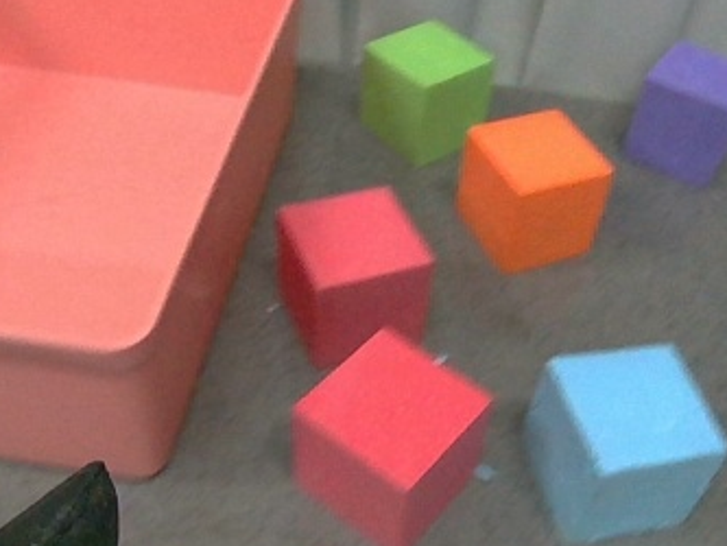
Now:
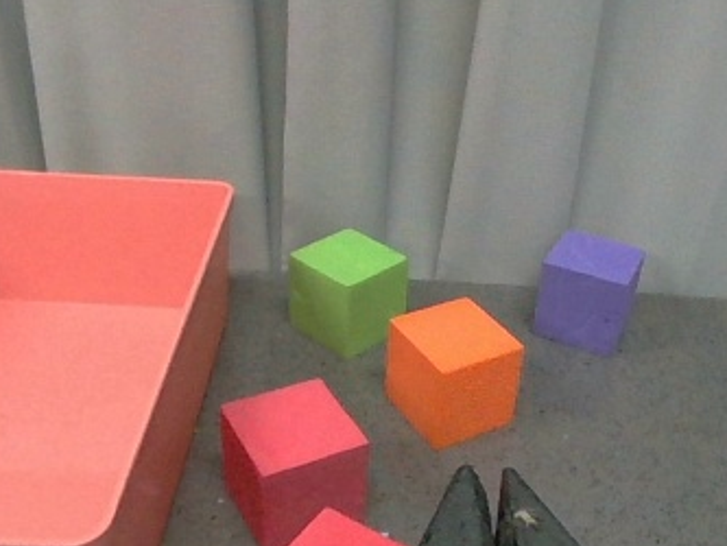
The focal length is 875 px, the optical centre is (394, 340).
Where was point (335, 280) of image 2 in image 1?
[411, 79]
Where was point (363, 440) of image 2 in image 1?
[427, 258]
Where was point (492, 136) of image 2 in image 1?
out of view
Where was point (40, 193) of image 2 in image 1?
out of view
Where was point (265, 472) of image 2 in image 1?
[321, 284]
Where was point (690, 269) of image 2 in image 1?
out of view
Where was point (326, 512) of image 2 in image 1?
[383, 332]
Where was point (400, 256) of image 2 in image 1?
[485, 57]
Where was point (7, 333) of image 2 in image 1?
[61, 109]
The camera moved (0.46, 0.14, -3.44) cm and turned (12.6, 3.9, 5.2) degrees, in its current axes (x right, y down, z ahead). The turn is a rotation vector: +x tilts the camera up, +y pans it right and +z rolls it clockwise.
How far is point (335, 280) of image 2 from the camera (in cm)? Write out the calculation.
Match in image 1: (411, 79)
Lens distortion: small
Corrected for the turn = (411, 79) rotated by (-12.6, -3.9, -5.2) degrees = (337, 280)
Parallax in x = 337 - 335 = 2 px, too small to triangulate
Depth: about 58.4 cm
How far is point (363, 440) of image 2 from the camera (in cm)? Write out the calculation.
Match in image 1: (427, 258)
Lens distortion: small
Corrected for the turn = (427, 258) rotated by (-12.6, -3.9, -5.2) degrees = (368, 451)
Parallax in y = 451 - 440 = 11 px
Pixels from centre = 451 - 340 = 111 px
Depth = (focal length * move down - pixels from centre * move ahead) / parallax = (875 * 0.14 - 111 * (-3.44)) / 11 = (122.5 - (-381.84)) / 11 = 504.34 / 11 = 45.8 cm
